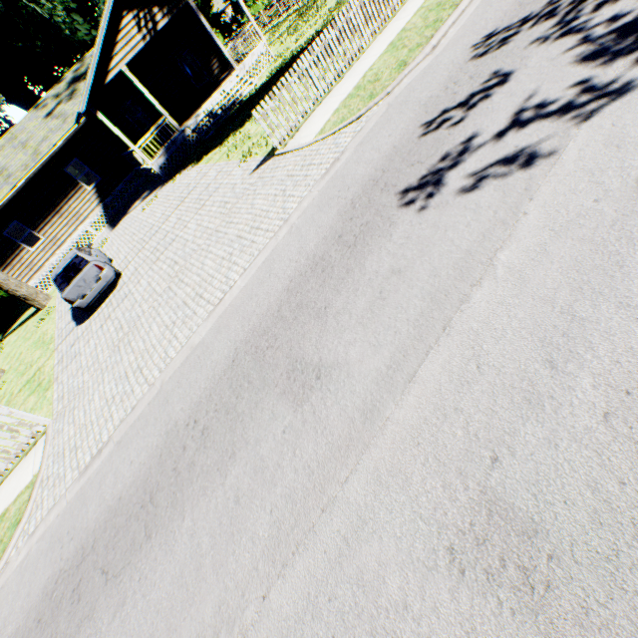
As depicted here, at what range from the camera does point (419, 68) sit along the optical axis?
7.60m

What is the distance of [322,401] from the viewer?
405 cm

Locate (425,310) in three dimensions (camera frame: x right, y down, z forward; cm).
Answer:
(130, -10, 391)

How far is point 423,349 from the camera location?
12.0 ft

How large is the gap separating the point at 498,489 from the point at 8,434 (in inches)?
430

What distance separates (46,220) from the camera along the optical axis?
19281 millimetres

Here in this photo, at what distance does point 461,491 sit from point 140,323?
884 centimetres

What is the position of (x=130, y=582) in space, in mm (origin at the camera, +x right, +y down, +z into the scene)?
(-2491, 3477, 4207)

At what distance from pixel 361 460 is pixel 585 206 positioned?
3662 millimetres

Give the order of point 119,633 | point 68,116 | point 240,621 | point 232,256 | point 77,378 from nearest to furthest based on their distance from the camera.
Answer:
point 240,621, point 119,633, point 232,256, point 77,378, point 68,116

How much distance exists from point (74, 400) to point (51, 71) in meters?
35.1

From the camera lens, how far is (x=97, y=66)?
1494 cm

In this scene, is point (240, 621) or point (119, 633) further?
point (119, 633)

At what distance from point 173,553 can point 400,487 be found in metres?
3.14

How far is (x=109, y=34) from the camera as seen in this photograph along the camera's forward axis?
584 inches

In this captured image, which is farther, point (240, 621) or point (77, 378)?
point (77, 378)

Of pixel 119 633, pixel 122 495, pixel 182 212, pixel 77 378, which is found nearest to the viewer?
pixel 119 633

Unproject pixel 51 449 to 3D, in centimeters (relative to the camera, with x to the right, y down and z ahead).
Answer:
(-642, 312, 766)

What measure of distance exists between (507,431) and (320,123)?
9243 millimetres

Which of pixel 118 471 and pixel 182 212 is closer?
pixel 118 471

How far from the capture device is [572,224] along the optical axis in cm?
345

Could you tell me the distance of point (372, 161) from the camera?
6488 millimetres

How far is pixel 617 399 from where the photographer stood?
2500 millimetres
